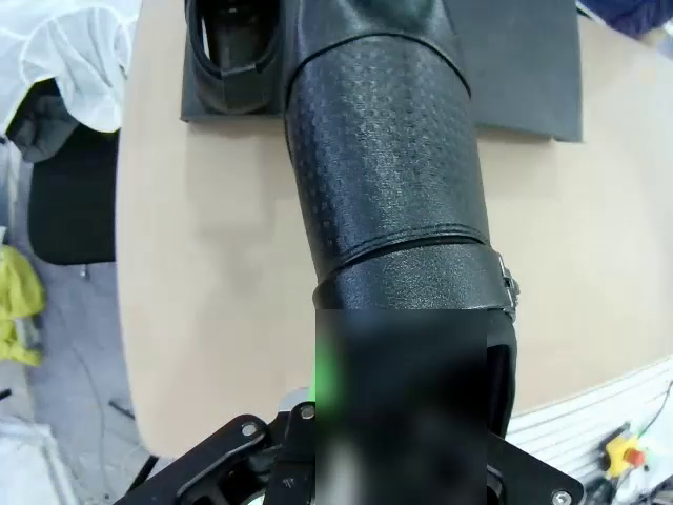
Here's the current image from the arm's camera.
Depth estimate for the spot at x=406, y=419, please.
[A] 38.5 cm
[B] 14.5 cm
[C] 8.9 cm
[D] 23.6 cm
C
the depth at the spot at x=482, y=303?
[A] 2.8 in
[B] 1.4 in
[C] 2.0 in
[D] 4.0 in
D
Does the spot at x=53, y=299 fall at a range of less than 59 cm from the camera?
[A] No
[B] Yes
A
